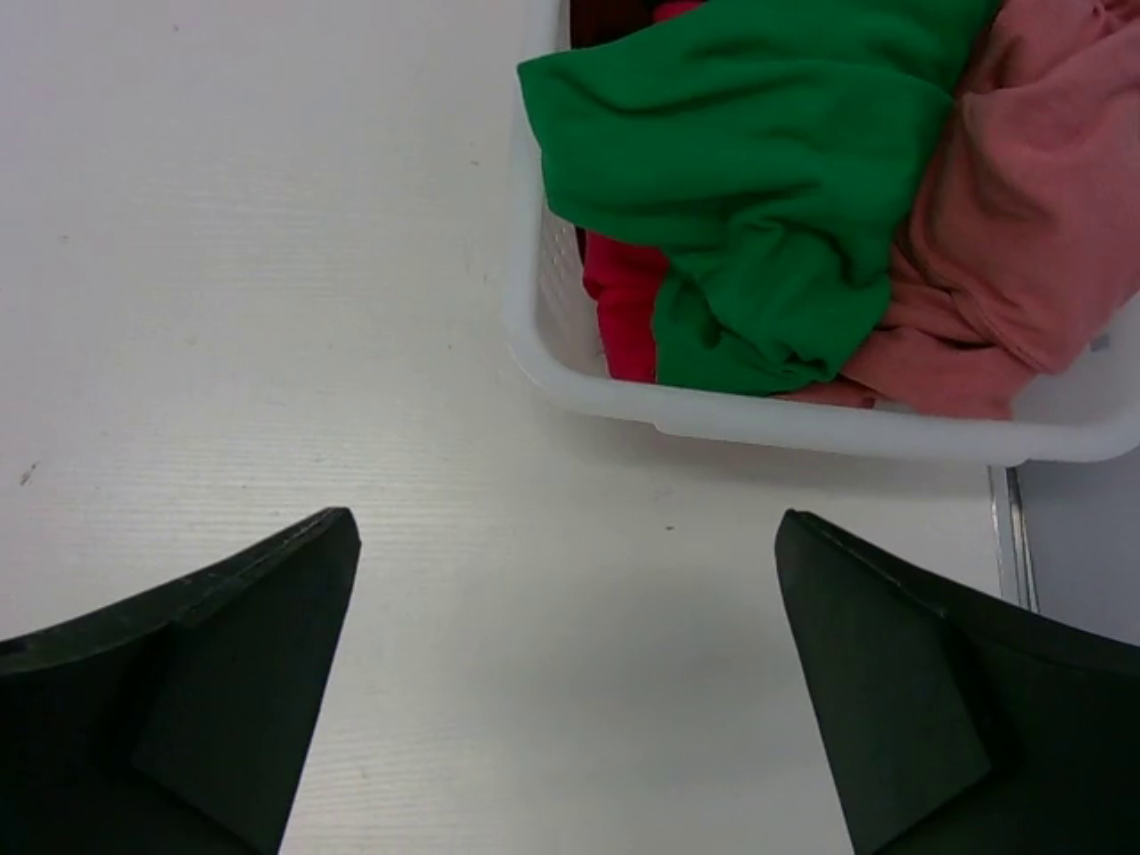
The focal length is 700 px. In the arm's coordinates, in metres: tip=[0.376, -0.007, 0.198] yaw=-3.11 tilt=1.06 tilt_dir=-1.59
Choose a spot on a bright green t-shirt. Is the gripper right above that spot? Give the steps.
Bright green t-shirt: at (766, 161)
Going straight down, the gripper lands at: (530, 547)
Offset right in the picture ≈ 0.073 m
Offset up in the picture ≈ 0.124 m
Picture right, in the arm's axes = (cos(yaw), sin(yaw)) = (cos(-3.11), sin(-3.11)) = (-1.000, -0.032)
Picture up, in the arm's axes = (-sin(yaw), cos(yaw)) = (0.032, -1.000)
Move = offset right * picture right + offset up * picture up = 0.073 * (-1.000, -0.032) + 0.124 * (0.032, -1.000) = (-0.069, -0.126) m
New position = tip + move = (0.376, -0.007) + (-0.069, -0.126) = (0.307, -0.133) m
Length of the move = sqrt((-0.069)^2 + (-0.126)^2) = 0.144 m
Lined up (within 0.02 m)? 0.144 >= 0.02, so no
